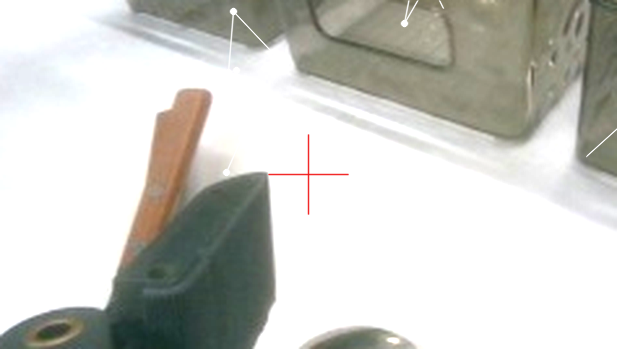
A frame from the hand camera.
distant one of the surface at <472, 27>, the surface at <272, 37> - The surface at <272, 37>
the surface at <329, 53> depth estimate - 30.2 cm
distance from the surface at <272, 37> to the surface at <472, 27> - 17.3 cm
